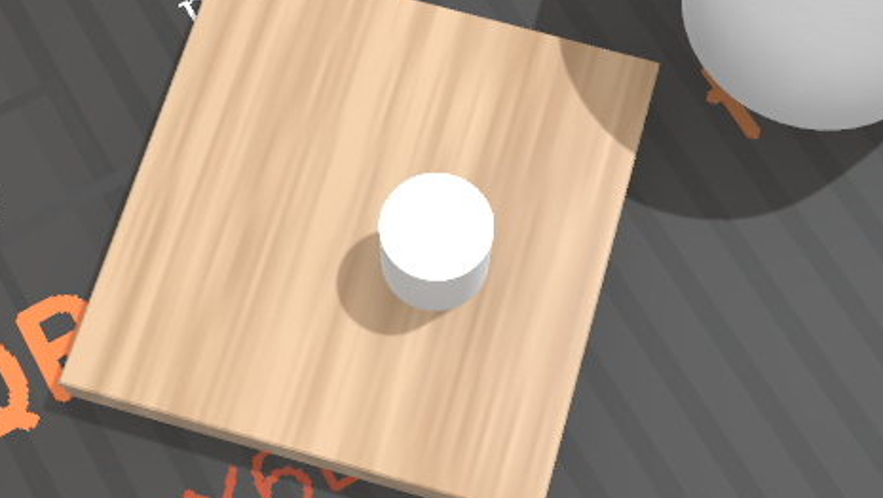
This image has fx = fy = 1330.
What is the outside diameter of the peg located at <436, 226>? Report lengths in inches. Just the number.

0.9

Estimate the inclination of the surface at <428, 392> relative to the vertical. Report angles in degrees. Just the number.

90

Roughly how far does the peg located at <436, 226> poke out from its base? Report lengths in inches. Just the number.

0.8

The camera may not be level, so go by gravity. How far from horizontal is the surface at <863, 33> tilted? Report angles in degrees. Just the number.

88

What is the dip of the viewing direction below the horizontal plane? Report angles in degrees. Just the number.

70

